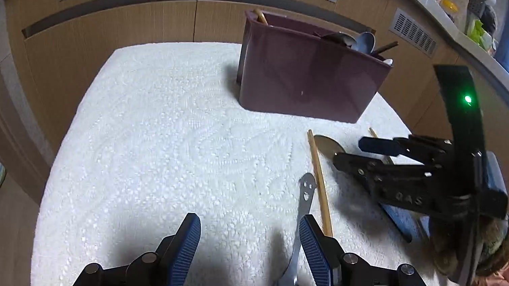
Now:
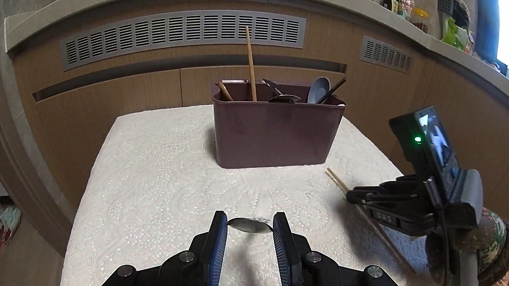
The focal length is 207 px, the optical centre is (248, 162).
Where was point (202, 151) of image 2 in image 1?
[219, 88]
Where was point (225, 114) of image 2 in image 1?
[263, 42]
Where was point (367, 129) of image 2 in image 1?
hidden
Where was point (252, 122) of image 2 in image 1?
[295, 58]
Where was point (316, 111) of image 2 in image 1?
[365, 63]
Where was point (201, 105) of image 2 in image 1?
[217, 42]
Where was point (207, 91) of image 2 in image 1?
[224, 29]
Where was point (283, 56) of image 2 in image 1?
[314, 6]
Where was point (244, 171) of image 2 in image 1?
[272, 117]
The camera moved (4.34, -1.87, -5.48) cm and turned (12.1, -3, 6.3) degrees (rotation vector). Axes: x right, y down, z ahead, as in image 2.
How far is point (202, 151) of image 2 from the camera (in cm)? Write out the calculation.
In image 1: (219, 88)
Lens distortion: small
Without the rotation = (219, 88) rotated by (-12.1, 3, -6.3) degrees = (226, 138)
Parallax in x = 226 - 202 = 24 px
Pixels from centre = 226 - 248 = -22 px
Depth = (focal length · move right - pixels from centre · move ahead) / parallax = (207 · 4.34 - (-22) · (-5.48)) / 24 = (898.38 - 120.56) / 24 = 777.82 / 24 = 32.4 cm
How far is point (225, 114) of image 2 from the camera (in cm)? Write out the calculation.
In image 1: (263, 42)
Lens distortion: too large to triangulate
Depth by eye ≈ 24.5 cm
